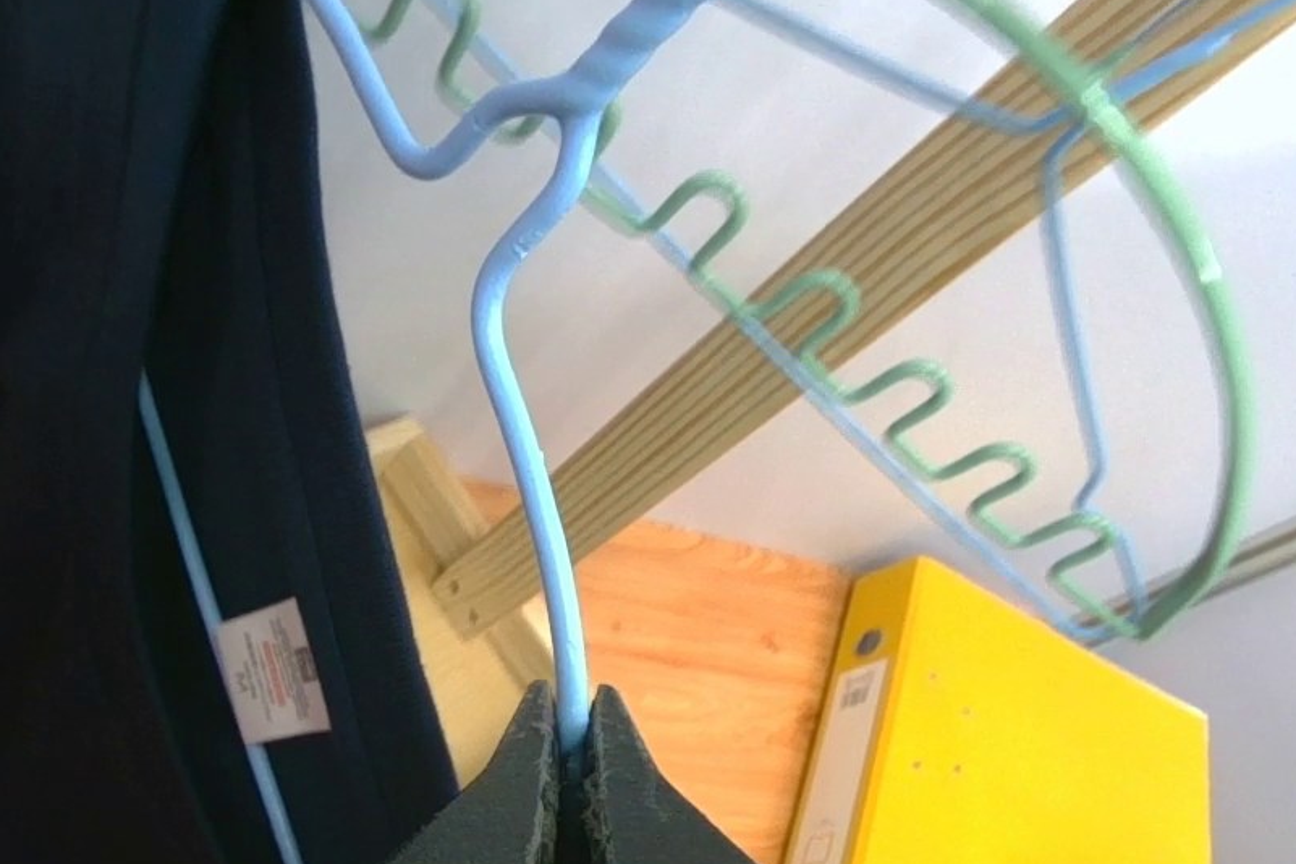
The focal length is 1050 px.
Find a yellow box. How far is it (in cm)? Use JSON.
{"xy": [1000, 808], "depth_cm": 75.7}
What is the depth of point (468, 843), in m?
0.090
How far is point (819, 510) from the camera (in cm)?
84.4
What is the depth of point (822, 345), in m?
0.436
